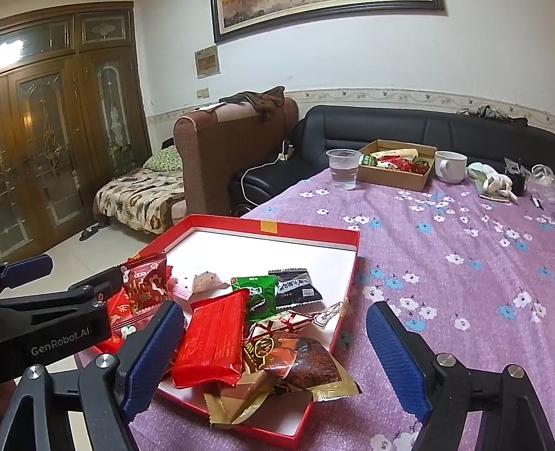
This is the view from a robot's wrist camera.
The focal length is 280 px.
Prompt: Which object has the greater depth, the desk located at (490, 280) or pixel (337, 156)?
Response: Pixel (337, 156) lies farther out.

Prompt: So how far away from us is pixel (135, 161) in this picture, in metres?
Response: It's about 3.011 m away.

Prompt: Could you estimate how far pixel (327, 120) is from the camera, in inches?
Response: It's 67.5 in away.

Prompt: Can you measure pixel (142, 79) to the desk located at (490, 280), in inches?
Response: It's about 145.2 in.

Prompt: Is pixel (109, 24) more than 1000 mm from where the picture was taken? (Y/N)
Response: Y

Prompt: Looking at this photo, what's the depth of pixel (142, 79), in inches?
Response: The depth is 109.2 in.

